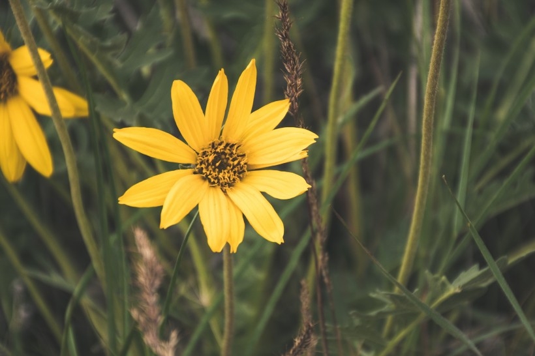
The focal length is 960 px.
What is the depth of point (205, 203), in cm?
33.1
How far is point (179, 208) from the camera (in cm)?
32.0
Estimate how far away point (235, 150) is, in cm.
34.8
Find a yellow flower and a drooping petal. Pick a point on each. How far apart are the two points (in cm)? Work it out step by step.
Yellow flower: at (221, 163), depth ≈ 34.4 cm
Drooping petal: at (155, 144), depth ≈ 32.8 cm
Gap in the image plane ≈ 2.3 cm
Depth gap = 34.4 - 32.8 = 1.6 cm
Distance = √(gap in the image plane² + depth gap²) = √(2.3² + 1.6²) = 2.8 cm
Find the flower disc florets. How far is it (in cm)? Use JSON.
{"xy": [222, 163], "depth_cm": 34.4}
